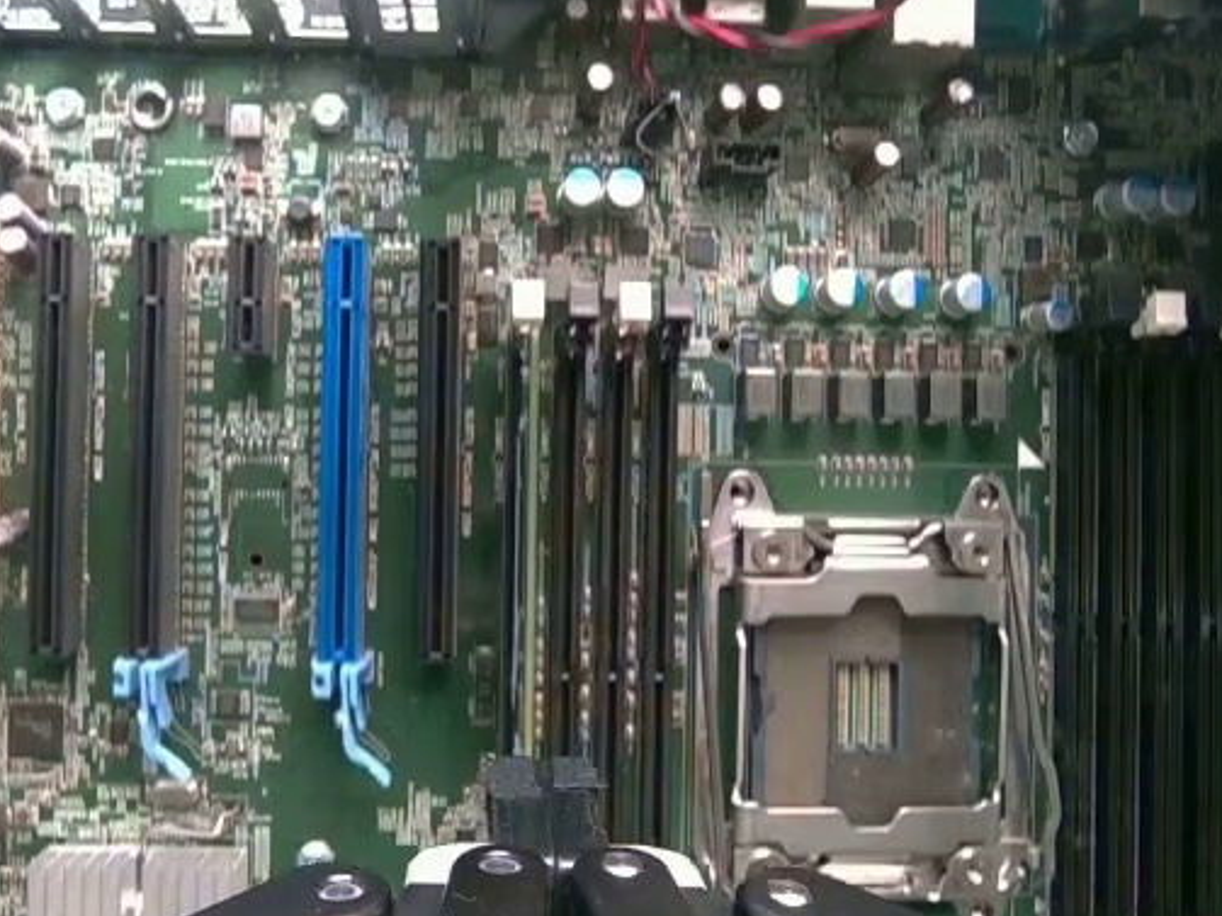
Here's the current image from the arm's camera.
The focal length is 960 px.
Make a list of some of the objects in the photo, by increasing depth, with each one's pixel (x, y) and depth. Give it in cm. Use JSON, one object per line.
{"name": "blue expansion slot", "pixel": [341, 664], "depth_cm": 20.3}
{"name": "black RAM slot", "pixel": [61, 355], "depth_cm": 20.5}
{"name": "black RAM slot", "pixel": [664, 346], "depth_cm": 20.6}
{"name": "black RAM slot", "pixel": [156, 365], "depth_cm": 20.6}
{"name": "silver cylindrical capacitor", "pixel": [581, 188], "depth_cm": 20.8}
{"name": "silver cylindrical capacitor", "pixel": [625, 190], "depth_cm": 20.8}
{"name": "silver cylindrical capacitor", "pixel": [785, 290], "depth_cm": 20.9}
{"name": "black RAM slot", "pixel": [440, 423], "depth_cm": 21.0}
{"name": "silver cylindrical capacitor", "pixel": [902, 292], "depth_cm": 21.0}
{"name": "silver cylindrical capacitor", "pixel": [1053, 317], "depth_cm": 21.1}
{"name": "silver cylindrical capacitor", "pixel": [1138, 195], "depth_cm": 21.2}

